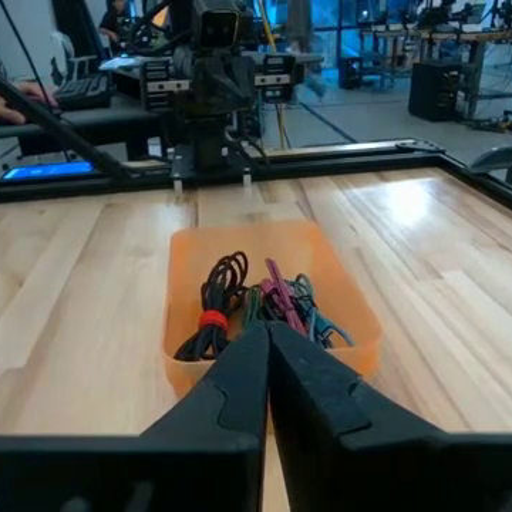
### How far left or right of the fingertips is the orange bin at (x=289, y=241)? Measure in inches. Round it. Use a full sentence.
The lateral offset of the orange bin at (x=289, y=241) from the gripper fingertips is 2 inches to the right.

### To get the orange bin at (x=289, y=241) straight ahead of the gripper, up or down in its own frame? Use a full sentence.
In the gripper frame, the vertical direction toward the orange bin at (x=289, y=241) is down.

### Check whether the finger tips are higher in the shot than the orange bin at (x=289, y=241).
No.

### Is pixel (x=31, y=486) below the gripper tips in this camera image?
Yes.

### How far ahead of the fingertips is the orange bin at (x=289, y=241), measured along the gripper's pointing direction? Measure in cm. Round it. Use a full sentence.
Measured along the approach axis, the fingertips are short of the orange bin at (x=289, y=241) by 30 centimeters.

